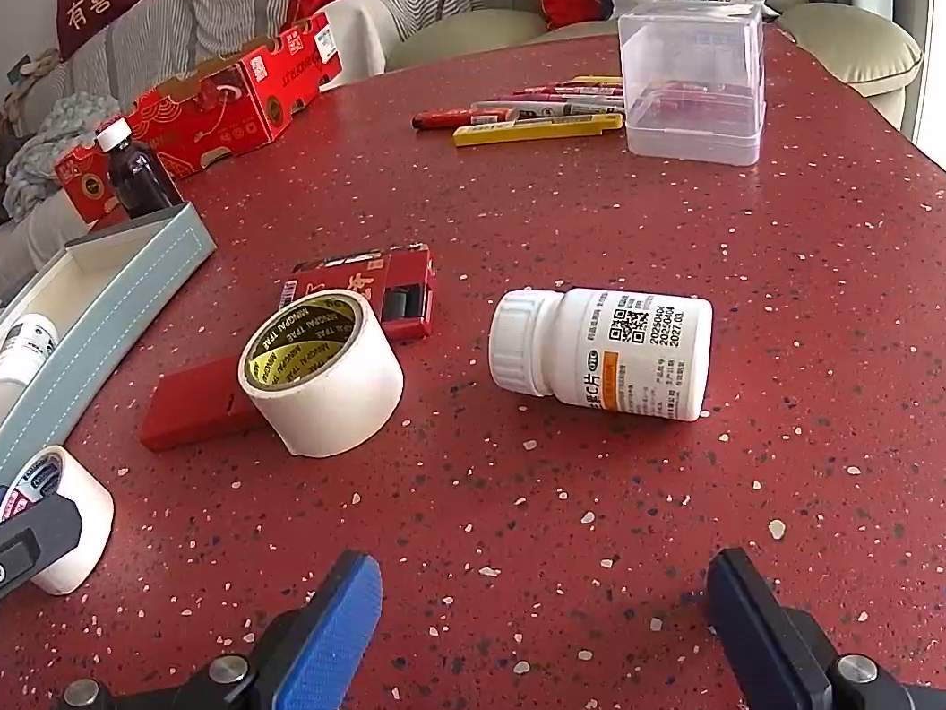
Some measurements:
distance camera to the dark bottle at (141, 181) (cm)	28.5
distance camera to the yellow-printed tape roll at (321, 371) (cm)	14.6
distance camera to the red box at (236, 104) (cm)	38.6
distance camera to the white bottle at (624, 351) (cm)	13.3
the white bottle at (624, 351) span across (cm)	3.1
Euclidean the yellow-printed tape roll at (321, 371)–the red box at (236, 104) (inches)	16.5
